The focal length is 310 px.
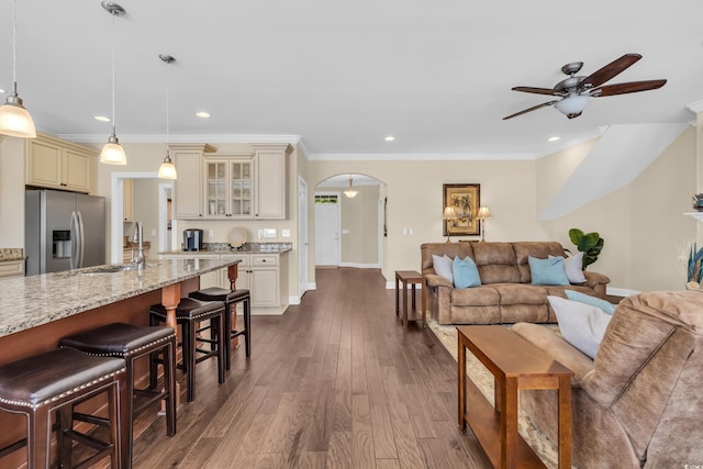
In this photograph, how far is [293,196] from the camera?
4797mm

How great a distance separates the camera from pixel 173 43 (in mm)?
2391

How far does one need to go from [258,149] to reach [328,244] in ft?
16.8

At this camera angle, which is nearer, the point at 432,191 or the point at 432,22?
the point at 432,22

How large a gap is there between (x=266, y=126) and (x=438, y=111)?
7.50ft

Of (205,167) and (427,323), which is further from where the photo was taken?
(205,167)

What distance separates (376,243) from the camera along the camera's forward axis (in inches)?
354

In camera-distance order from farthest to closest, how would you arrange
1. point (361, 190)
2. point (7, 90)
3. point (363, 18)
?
1. point (361, 190)
2. point (7, 90)
3. point (363, 18)

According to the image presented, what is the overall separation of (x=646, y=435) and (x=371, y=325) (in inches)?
109

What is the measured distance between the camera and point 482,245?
14.0ft

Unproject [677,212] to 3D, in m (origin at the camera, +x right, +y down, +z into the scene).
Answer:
(4.77, -0.32, 4.55)

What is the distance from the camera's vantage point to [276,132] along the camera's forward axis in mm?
4488

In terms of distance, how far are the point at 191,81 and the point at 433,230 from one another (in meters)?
4.57

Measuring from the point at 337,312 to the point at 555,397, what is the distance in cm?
312

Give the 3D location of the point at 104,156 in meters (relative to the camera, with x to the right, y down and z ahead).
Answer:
(-1.85, -0.59, 2.34)

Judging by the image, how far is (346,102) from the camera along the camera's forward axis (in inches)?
138

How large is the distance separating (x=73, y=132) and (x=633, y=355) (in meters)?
6.32

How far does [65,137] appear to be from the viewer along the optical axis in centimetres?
462

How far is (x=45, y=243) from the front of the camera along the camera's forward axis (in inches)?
147

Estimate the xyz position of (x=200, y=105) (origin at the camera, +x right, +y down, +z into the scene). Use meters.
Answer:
(-1.74, -1.48, 3.58)

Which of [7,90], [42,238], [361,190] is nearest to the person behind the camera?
[7,90]

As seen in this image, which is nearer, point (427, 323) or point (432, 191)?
point (427, 323)

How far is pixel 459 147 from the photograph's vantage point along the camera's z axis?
5.50 m
